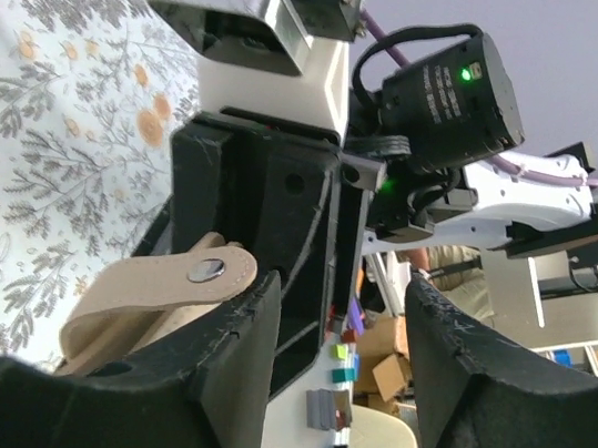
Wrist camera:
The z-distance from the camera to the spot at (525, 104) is 70 cm.
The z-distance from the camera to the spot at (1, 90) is 35 cm.
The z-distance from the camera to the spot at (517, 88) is 68 cm.
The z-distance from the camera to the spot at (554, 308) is 451 cm.
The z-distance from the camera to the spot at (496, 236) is 47 cm.
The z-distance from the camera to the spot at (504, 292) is 113 cm.
